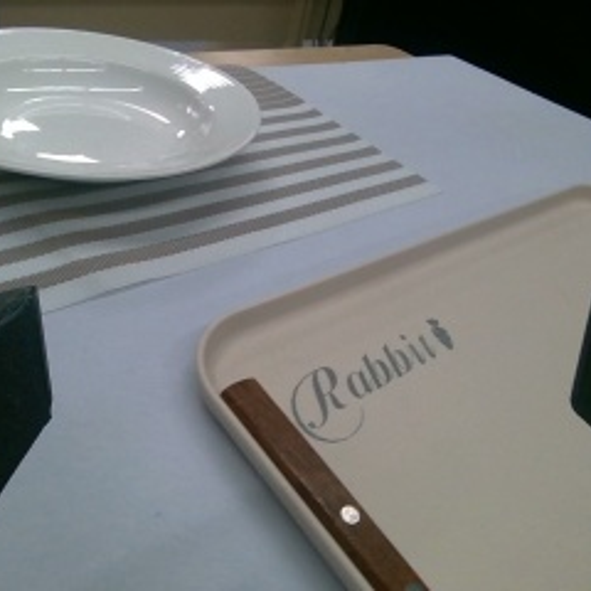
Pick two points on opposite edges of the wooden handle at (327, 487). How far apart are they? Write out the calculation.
Physical size ≈ 1.3 cm
Edge pixels: (308, 503), (339, 478)
Apparent size = √((339 - 308)² + (503 - 478)²) = 40 px
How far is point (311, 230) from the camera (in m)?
0.31
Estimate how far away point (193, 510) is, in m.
0.17
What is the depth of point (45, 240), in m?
0.26
